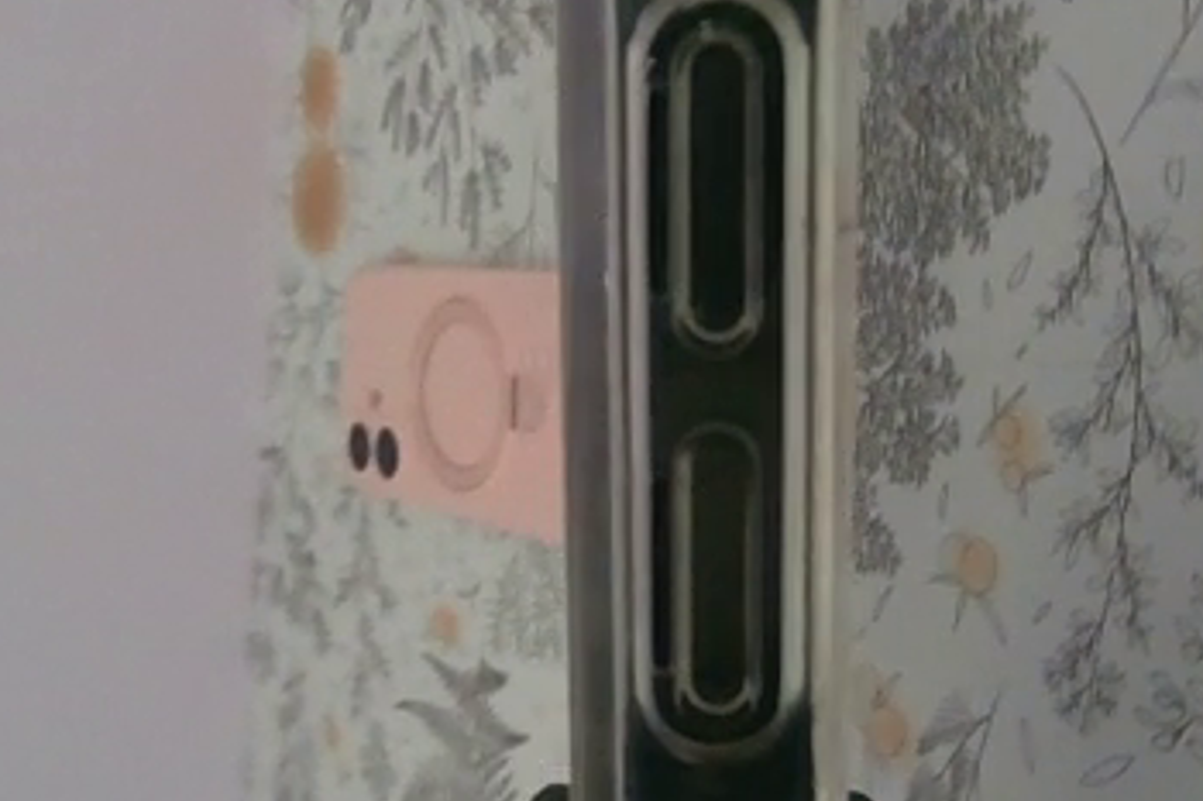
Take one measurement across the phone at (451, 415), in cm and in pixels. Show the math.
Physical span ≈ 7.3 cm
Opposite edges: (451, 269), (451, 513)
Apparent span = 513 - 269 = 244 px
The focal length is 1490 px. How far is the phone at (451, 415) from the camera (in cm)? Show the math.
Depth = focal length · physical span / apparent span = 1490 · 7.3 / 244 = 44.6 cm
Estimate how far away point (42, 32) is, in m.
0.50
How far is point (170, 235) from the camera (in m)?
0.54
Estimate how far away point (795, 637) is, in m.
0.06
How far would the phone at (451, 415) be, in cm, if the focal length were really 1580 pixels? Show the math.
Depth = focal length · physical span / apparent span = 1580 · 7.3 / 244 = 47.3 cm
